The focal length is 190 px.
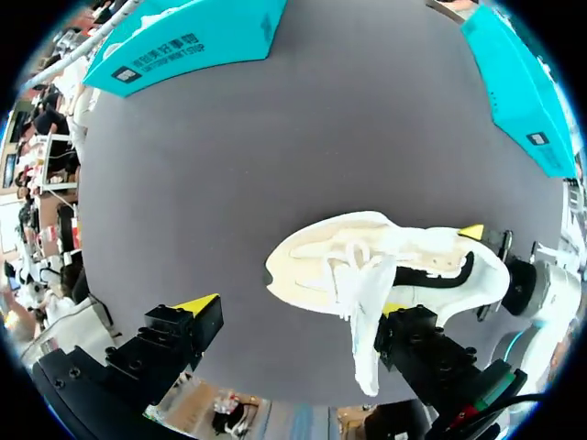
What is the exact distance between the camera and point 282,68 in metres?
0.205

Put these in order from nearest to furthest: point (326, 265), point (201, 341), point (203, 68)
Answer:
1. point (201, 341)
2. point (326, 265)
3. point (203, 68)

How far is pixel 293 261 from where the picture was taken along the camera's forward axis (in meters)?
0.180

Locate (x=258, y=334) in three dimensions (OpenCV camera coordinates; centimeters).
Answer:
(-5.3, 17.4, 26.9)

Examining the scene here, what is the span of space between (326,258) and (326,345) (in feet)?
0.599

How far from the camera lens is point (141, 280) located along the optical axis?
0.291 m

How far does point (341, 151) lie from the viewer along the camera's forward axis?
21.6 cm

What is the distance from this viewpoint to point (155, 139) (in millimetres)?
245

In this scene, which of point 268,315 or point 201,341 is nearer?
point 201,341

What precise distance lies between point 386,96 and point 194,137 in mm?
273

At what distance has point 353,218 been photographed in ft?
0.687

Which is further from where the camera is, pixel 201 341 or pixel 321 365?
pixel 321 365

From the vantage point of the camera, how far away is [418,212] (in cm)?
21.4

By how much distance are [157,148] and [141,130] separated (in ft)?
0.238

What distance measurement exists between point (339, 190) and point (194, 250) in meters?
0.219

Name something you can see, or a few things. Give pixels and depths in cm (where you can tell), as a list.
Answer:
- shoe (321, 266): 17.0 cm
- tongue (367, 339)

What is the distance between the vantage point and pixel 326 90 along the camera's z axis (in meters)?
0.205

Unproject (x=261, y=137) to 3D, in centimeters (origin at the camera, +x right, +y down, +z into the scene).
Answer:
(-3.8, -10.9, 22.5)
